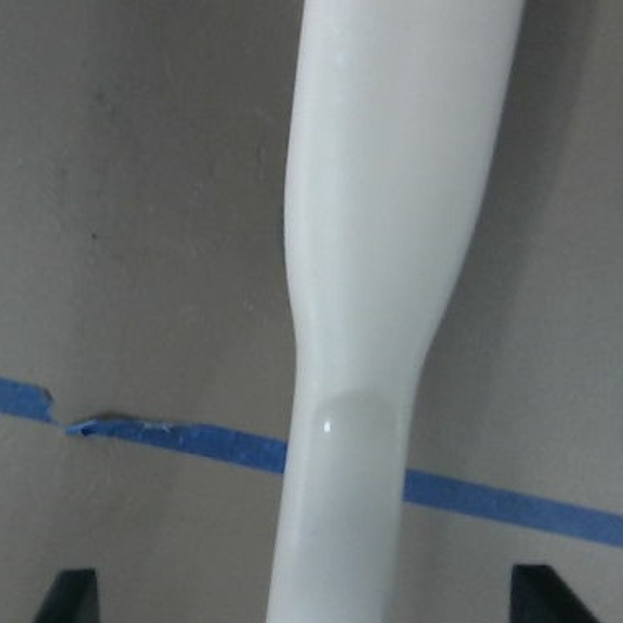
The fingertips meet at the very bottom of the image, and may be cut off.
- Aligning with the brush handle at [415, 2]. Lateral correction? Vertical correction, in mm?
- 18 mm right / 115 mm up
